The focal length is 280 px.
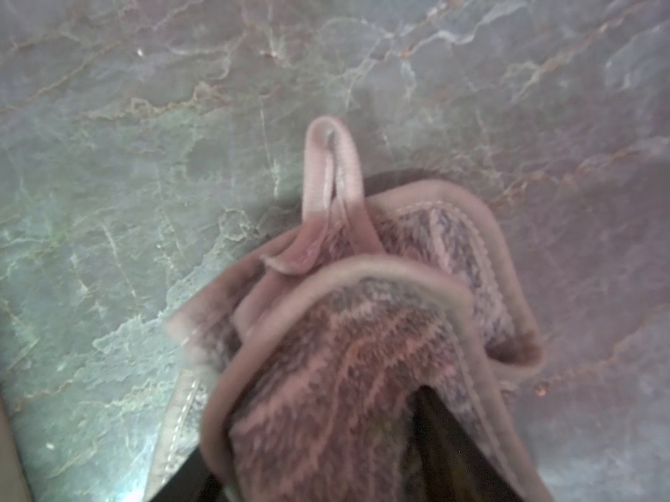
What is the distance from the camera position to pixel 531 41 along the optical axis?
9.3 centimetres

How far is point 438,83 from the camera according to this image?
3.73 inches

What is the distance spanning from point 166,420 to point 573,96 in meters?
0.173

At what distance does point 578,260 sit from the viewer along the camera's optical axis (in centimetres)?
9.5

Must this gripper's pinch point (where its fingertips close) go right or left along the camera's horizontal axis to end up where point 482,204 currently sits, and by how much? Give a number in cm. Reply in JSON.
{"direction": "right", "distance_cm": 4.6}

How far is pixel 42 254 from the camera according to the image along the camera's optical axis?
3.98 inches

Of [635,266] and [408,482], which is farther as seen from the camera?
[635,266]

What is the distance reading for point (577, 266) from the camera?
0.313 ft

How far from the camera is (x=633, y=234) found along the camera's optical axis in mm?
94

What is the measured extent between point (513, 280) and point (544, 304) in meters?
0.016

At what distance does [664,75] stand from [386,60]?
9.1 cm

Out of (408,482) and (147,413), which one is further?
(147,413)

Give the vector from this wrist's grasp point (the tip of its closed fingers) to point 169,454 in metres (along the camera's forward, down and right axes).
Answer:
(0.003, 0.016, -0.058)

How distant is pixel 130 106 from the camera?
3.87 inches

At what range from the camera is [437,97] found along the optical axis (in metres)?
0.095

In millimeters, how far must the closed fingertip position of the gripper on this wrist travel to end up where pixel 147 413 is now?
69

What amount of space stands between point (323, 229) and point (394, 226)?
0.023m

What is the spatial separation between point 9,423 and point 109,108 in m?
0.114

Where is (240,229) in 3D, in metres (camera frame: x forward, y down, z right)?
(0.099, -0.007, -0.033)

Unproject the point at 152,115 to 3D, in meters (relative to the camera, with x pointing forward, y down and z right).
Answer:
(0.098, -0.044, -0.064)

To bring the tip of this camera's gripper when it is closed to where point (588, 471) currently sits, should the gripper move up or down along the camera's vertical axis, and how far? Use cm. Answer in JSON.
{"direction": "down", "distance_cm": 2.1}

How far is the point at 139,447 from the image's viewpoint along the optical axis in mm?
102

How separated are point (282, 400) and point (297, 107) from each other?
0.084m

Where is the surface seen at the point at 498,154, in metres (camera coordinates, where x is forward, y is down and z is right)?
(0.095, -0.030, 0.055)
